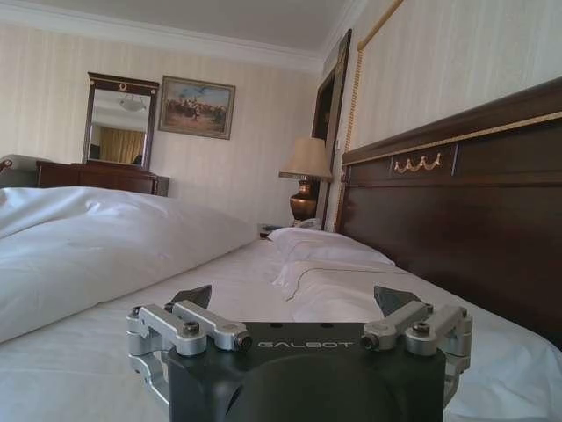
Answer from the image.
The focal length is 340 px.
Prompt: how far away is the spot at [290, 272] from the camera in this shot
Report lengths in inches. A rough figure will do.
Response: Approximately 41 in.

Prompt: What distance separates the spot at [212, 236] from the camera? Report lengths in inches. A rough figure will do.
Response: Around 50 in.

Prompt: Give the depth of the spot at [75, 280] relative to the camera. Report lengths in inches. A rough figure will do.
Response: I'd estimate 27 in.

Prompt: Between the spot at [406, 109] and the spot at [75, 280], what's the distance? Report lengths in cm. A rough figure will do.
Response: The distance is about 144 cm.

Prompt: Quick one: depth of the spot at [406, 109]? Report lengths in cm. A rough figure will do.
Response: 154 cm.

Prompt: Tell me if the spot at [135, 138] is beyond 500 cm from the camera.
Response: Nope.

